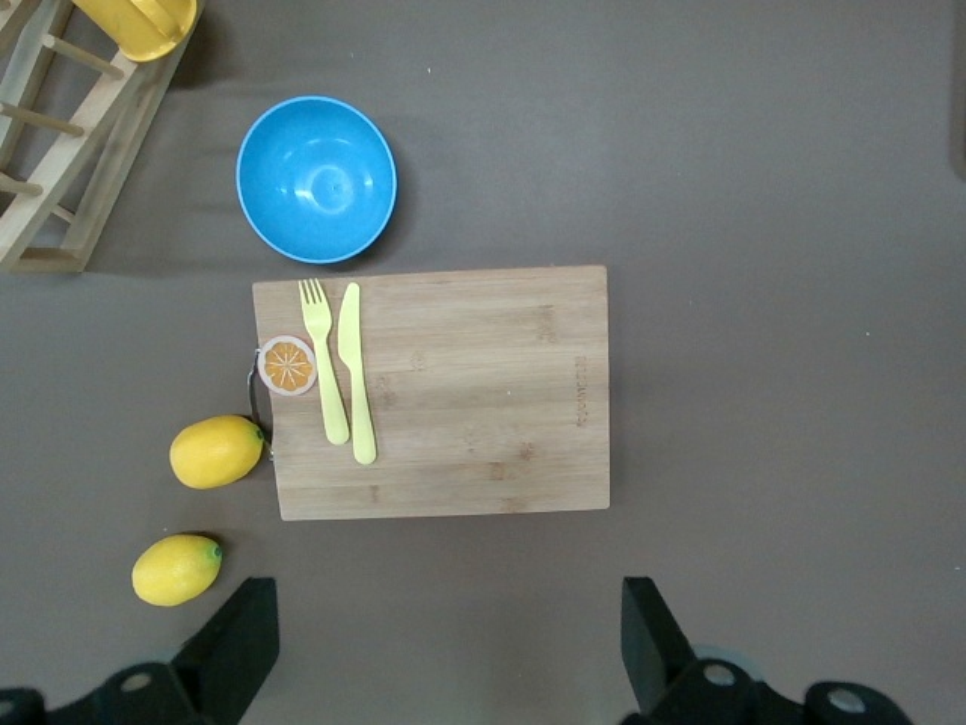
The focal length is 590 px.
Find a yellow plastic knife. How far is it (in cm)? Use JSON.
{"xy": [350, 333], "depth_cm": 54.6}
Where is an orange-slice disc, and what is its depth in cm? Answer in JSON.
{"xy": [287, 361], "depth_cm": 55.2}
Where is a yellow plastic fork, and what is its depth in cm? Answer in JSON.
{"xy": [317, 313], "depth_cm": 54.2}
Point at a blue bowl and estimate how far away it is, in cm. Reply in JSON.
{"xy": [317, 166], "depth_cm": 52.1}
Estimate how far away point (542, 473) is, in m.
0.57
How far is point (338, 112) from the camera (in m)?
0.49
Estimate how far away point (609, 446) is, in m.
0.57
